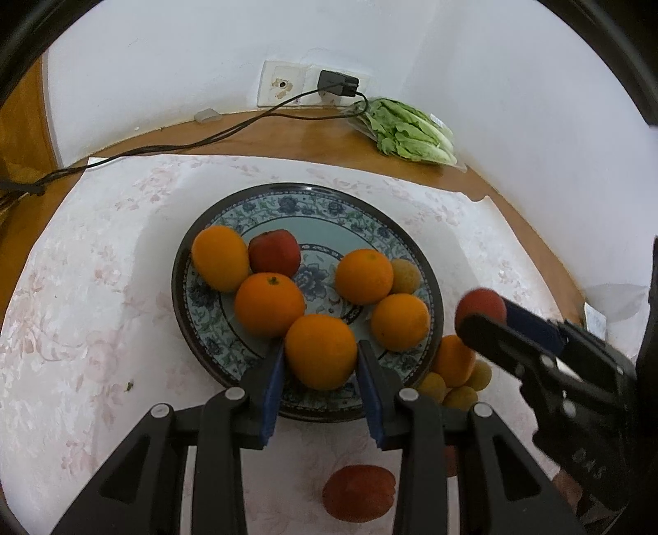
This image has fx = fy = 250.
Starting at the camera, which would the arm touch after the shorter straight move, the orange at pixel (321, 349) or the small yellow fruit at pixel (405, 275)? The orange
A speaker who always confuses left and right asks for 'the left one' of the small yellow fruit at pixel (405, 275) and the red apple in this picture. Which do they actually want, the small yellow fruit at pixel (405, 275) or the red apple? The small yellow fruit
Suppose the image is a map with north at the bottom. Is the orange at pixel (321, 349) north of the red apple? Yes
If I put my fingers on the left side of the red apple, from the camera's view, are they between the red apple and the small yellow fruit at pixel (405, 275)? No
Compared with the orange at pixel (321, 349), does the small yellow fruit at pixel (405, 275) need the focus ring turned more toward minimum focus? No
